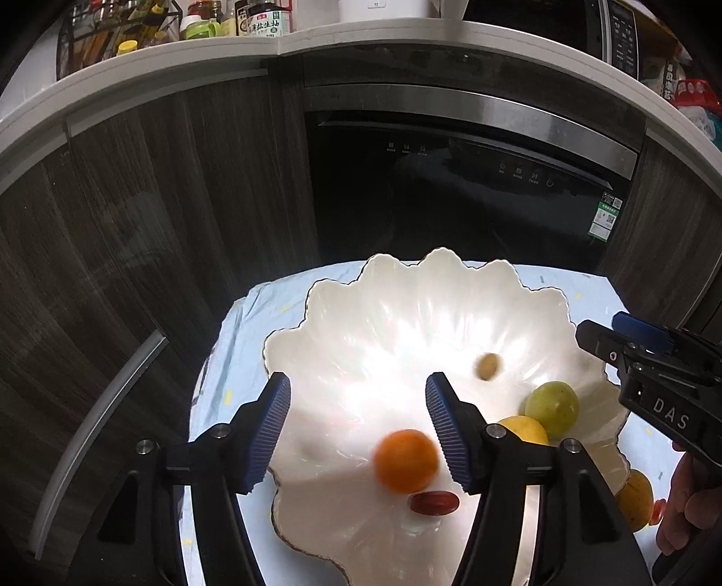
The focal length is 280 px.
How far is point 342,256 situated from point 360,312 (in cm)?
43.2

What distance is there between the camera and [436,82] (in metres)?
0.301

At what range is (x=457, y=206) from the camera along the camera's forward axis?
1.431 ft

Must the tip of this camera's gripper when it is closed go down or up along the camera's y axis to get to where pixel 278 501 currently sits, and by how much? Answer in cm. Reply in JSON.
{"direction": "down", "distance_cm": 6.8}

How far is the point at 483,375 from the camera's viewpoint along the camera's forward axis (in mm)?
226

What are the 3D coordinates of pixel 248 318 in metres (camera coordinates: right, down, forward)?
(-0.116, 0.013, 0.280)

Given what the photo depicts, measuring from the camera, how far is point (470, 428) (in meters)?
0.075

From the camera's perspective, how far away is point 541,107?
25.2 centimetres

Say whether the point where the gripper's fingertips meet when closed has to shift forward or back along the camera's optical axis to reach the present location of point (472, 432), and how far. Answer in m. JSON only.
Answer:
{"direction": "back", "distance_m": 0.057}

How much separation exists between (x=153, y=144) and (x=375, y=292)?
339 millimetres

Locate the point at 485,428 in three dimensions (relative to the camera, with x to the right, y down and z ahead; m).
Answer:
(0.040, 0.038, 0.073)

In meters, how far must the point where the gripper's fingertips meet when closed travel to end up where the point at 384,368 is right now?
0.105

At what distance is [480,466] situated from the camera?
0.199 feet

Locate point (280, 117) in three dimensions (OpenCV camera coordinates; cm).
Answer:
(-14.7, -35.9, 42.4)

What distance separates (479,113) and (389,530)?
49.0 centimetres

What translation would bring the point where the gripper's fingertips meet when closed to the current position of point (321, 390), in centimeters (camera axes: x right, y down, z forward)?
(-2.7, 2.7, 6.8)

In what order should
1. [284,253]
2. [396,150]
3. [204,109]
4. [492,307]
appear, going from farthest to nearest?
[284,253], [396,150], [204,109], [492,307]

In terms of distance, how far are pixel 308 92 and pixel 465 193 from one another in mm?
335

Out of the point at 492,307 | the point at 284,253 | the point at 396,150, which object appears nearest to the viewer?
the point at 492,307

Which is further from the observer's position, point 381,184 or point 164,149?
point 381,184

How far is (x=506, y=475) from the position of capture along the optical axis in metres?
0.054

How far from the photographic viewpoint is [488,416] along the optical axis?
0.202m

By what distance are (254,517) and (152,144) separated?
1.366 ft

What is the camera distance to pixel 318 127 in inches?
16.95

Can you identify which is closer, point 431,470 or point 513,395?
point 431,470

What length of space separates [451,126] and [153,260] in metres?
0.480

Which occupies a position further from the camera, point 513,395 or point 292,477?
point 513,395
